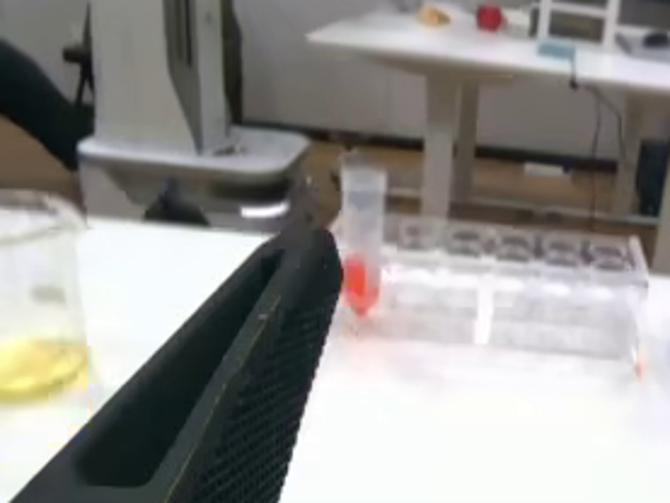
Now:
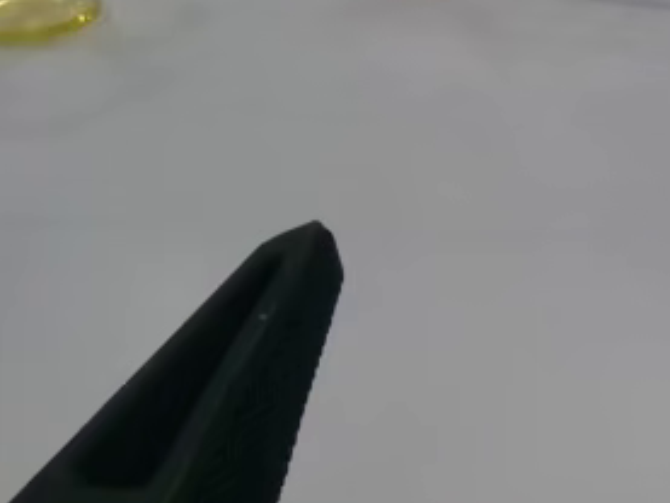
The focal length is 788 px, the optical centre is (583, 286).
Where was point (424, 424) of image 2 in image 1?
out of view
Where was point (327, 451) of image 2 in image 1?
out of view
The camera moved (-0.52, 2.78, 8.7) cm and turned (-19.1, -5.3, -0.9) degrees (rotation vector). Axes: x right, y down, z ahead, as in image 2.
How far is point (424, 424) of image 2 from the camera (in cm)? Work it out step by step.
Match in image 1: out of view, so can't triangulate
Depth ~ 26.5 cm
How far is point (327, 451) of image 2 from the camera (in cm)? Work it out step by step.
Match in image 1: out of view, so can't triangulate
Depth ~ 25.4 cm
